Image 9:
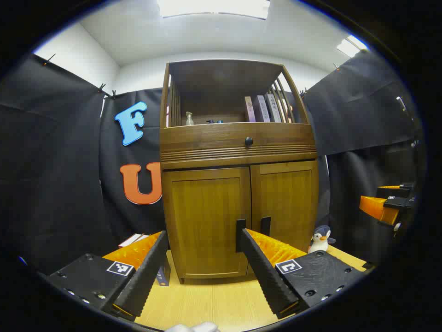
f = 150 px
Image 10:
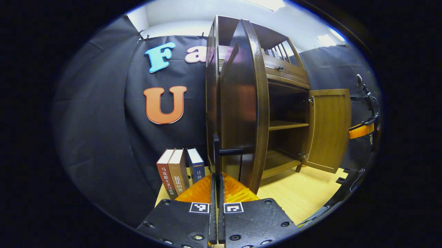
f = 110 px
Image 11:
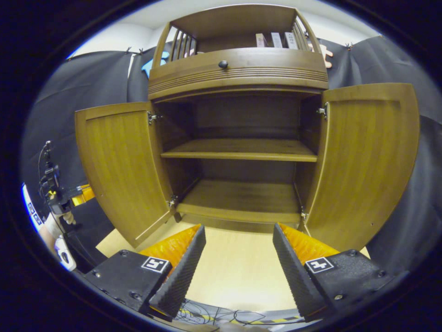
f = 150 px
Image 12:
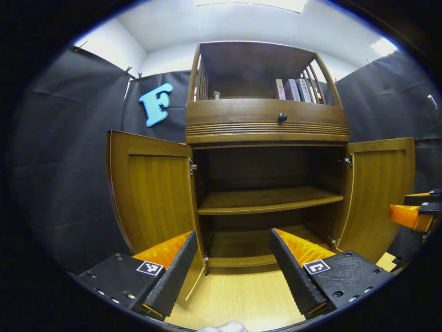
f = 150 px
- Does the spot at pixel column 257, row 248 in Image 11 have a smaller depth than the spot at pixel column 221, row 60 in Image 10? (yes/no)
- No.
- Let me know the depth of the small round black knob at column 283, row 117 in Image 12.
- About 36.1 centimeters.
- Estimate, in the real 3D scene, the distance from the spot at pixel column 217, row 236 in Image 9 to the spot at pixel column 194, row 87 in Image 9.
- About 80.1 centimeters.
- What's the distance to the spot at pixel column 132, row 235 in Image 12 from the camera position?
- About 15.3 centimeters.
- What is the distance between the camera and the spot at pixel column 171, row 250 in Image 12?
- About 10.2 centimeters.
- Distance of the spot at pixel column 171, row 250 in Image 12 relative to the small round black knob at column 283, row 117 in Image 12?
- About 41.0 centimeters.
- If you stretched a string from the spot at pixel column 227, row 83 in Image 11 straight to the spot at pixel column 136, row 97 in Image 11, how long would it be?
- About 73.4 centimeters.
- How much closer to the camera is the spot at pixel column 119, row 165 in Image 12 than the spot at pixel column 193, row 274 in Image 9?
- 26.5 centimeters.
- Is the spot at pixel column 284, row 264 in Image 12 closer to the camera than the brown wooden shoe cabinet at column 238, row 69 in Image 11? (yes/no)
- Yes.
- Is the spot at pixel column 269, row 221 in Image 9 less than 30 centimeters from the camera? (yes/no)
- No.
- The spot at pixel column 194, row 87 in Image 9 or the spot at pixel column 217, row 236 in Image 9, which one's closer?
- The spot at pixel column 217, row 236 in Image 9.
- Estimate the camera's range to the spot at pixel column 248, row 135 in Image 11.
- About 71.6 centimeters.
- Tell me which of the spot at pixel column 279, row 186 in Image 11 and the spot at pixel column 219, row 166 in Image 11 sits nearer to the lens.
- The spot at pixel column 279, row 186 in Image 11.
